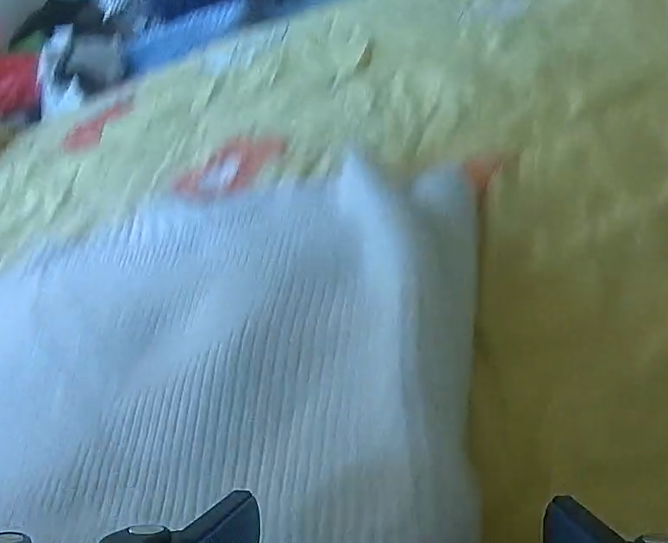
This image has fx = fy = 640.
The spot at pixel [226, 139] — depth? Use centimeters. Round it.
Looks like 49 centimeters.

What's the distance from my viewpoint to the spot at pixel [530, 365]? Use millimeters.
It's 212 millimeters away.

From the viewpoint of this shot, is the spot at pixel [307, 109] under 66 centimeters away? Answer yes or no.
yes

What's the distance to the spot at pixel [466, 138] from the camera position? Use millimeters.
Around 346 millimeters.

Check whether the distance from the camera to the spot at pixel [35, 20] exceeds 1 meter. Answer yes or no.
yes

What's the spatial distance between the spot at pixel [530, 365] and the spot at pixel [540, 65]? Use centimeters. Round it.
~25 centimeters

